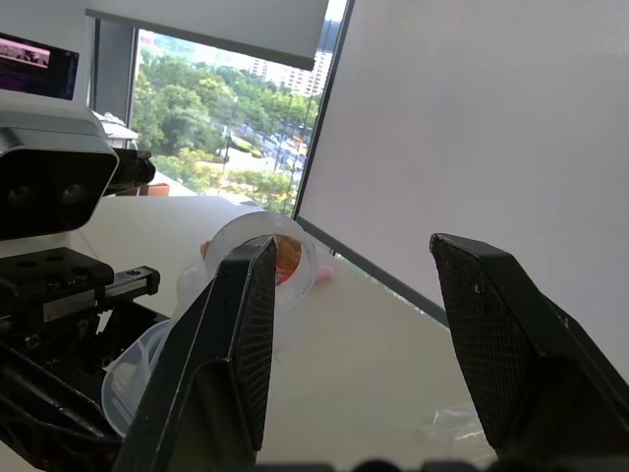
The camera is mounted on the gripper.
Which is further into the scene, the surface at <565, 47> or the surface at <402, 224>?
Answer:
The surface at <402, 224>
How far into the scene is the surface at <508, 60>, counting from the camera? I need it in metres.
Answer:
0.599 metres
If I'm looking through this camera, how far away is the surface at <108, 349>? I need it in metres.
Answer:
0.152 metres
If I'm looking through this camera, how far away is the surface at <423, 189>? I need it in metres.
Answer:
0.707 metres
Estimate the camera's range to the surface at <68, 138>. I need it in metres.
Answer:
0.123 metres
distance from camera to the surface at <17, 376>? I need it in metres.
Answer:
0.110 metres
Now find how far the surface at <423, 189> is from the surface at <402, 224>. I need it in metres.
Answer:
0.077 metres
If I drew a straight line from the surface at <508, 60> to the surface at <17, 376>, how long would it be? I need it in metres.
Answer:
0.703 metres
